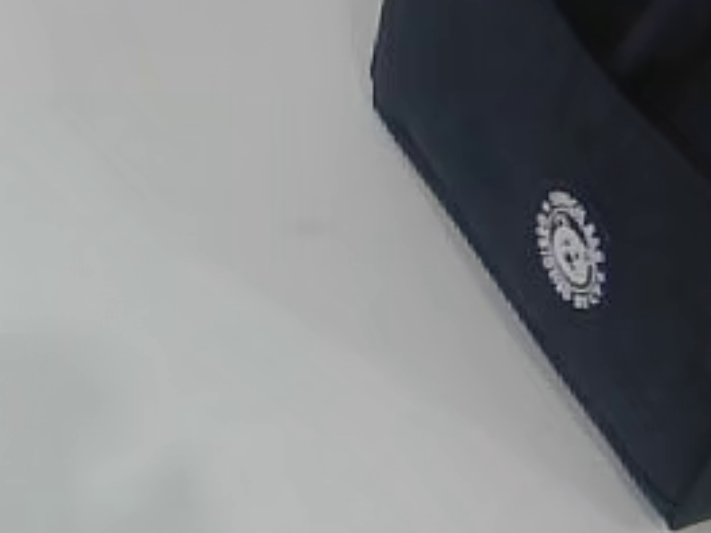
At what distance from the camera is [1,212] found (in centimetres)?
49.2

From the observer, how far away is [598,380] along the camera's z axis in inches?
15.97

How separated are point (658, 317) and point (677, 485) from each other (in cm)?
5.4

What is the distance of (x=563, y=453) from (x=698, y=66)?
0.14 meters

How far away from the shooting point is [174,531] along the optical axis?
0.40 meters

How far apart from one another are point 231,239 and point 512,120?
12.5 centimetres

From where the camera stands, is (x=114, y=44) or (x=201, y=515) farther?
(x=114, y=44)

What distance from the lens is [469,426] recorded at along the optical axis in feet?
1.41

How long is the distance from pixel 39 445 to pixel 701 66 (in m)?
0.23

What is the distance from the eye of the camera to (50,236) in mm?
484

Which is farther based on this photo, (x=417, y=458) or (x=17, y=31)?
(x=17, y=31)

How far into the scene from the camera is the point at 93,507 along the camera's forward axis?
0.41 m

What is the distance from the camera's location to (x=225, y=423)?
0.43 m

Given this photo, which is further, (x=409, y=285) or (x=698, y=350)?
(x=409, y=285)

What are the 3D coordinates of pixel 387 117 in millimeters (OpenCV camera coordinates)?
(12, -56, 510)

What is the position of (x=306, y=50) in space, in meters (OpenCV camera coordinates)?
(-0.020, -0.088, 0.549)

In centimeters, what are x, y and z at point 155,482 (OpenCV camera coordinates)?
(-6.3, 6.8, 41.5)

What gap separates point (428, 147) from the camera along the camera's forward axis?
0.48 m

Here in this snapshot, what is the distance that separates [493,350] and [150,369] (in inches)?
4.57

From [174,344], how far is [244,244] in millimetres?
50

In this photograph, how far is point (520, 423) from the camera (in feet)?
1.41
